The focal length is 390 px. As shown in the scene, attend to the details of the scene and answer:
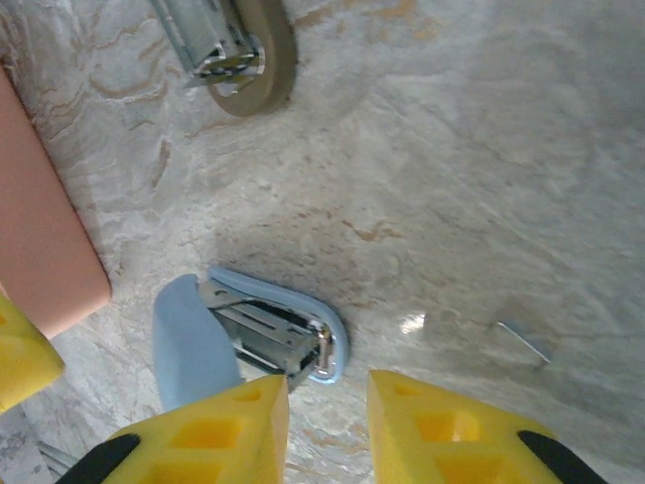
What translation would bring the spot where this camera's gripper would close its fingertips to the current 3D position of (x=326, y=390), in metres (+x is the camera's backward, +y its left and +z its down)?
(-0.037, 0.000, 0.014)

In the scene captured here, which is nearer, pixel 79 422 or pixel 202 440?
pixel 202 440

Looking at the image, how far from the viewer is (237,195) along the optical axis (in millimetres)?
124

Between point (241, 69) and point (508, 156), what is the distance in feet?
0.204

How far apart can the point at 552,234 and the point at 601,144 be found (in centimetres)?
1.7

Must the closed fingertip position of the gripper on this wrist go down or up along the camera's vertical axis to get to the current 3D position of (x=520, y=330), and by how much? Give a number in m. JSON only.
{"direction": "up", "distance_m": 0.017}

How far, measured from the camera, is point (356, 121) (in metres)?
0.090

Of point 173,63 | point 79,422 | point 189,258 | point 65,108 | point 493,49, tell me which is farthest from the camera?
point 79,422

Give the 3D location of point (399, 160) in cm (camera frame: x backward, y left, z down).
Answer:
(-8.7, -1.7, -1.8)

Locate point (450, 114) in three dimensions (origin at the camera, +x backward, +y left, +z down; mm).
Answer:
(-77, -25, -25)

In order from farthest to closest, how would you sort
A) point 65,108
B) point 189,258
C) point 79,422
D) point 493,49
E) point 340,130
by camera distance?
1. point 79,422
2. point 65,108
3. point 189,258
4. point 340,130
5. point 493,49

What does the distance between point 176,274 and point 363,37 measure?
0.122 m

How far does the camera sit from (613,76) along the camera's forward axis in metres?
0.060

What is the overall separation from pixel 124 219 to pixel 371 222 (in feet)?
0.427

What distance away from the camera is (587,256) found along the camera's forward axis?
0.232 ft

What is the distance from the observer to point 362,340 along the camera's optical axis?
0.369 feet

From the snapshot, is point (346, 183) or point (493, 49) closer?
point (493, 49)

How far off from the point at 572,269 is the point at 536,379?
0.027 meters

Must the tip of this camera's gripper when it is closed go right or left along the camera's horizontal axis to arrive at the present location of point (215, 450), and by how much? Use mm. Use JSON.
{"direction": "left", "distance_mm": 18}

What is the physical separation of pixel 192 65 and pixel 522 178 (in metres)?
0.077

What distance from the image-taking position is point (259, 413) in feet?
0.233

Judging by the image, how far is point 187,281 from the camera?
0.129 meters

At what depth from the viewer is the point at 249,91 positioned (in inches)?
3.73

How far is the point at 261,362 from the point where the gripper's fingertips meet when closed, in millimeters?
25

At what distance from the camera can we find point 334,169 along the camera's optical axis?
0.098 m

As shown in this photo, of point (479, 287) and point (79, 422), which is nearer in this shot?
point (479, 287)

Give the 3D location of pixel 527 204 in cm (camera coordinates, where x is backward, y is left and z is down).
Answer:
(-7.4, -3.9, -0.7)
